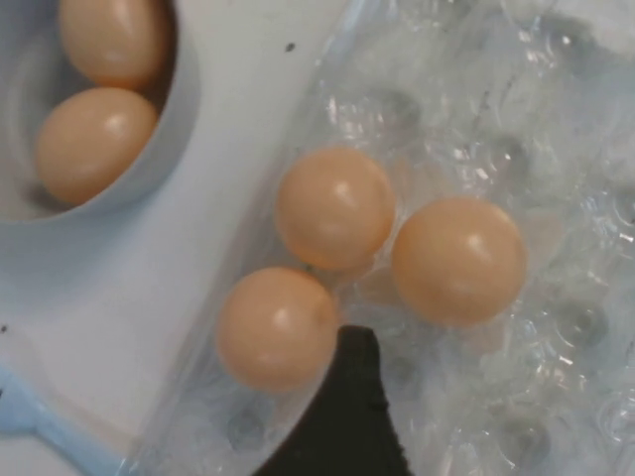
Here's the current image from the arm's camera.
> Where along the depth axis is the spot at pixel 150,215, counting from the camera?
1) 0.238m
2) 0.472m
1
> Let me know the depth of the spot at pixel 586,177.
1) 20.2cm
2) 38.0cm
1
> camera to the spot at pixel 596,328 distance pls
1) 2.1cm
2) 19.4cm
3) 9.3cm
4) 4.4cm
2
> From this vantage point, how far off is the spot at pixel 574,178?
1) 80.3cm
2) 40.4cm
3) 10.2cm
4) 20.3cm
4
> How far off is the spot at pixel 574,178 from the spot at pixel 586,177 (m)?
0.004m
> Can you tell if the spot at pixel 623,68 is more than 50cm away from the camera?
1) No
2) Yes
1
